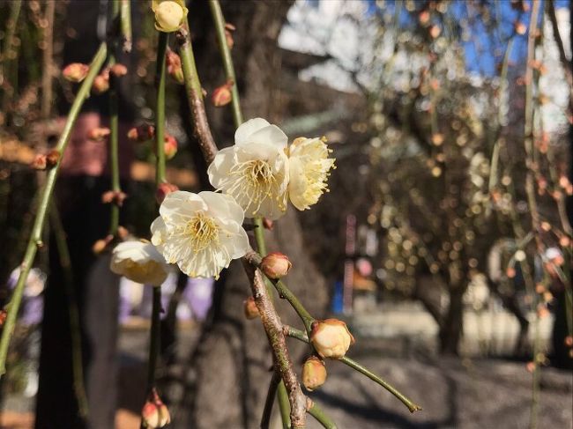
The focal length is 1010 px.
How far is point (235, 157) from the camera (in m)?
0.25
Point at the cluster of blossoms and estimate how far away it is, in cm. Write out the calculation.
Pixel: (234, 201)
Endpoints: (128, 277), (322, 139)
Size in the image = √((322 - 128)² + (277 - 139)²) = 238 px
Real size ≈ 6.1 cm
Depth = focal length × real size / size in the image = 1010 × 6.1 / 238 = 25.9 cm
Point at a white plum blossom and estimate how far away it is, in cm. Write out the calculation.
Pixel: (254, 169)
Endpoints: (251, 119), (257, 215)
Size in the image = √((257 - 251)² + (215 - 119)²) = 96 px
Real size ≈ 2.4 cm
Depth = focal length × real size / size in the image = 1010 × 2.4 / 96 = 25.2 cm
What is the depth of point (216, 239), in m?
0.25
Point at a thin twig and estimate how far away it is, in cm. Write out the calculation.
Pixel: (357, 367)
Endpoints: (283, 325), (420, 408)
Size in the image = √((420 - 283)² + (408 - 325)²) = 160 px
Real size ≈ 3.7 cm
Depth = focal length × real size / size in the image = 1010 × 3.7 / 160 = 23.4 cm
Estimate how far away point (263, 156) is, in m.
0.26
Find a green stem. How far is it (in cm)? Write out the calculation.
Pixel: (72, 310)
Endpoints: (53, 203), (85, 416)
Size in the image = √((85 - 53)² + (416 - 203)²) = 215 px
Real size ≈ 9.4 cm
Depth = focal length × real size / size in the image = 1010 × 9.4 / 215 = 44.2 cm
